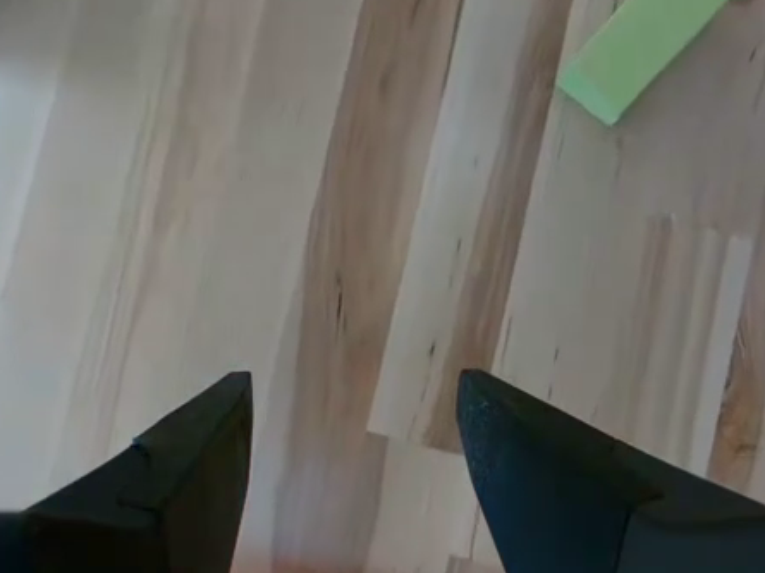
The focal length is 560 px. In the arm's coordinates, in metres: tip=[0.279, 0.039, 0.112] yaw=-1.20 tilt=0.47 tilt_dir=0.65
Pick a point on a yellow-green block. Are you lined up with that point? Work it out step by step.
Yellow-green block: pixel (640, 50)
Spot straight below the gripper: (379, 379)
Offset right in the picture ≈ 0.105 m
Offset up in the picture ≈ 0.129 m
Picture right, in the arm's axes = (cos(yaw), sin(yaw)) = (cos(-1.20), sin(-1.20)) = (0.362, -0.932)
Picture up, in the arm's axes = (-sin(yaw), cos(yaw)) = (0.932, 0.362)
Move = offset right · picture right + offset up · picture up = 0.105 · (0.362, -0.932) + 0.129 · (0.932, 0.362) = (0.158, -0.051) m
New position = tip + move = (0.279, 0.039) + (0.158, -0.051) = (0.437, -0.012) m
Distance to move = √(0.158² + (-0.051)²) = 0.166 m
Lined up (within 0.02 m)? 0.166 ≥ 0.02, so no
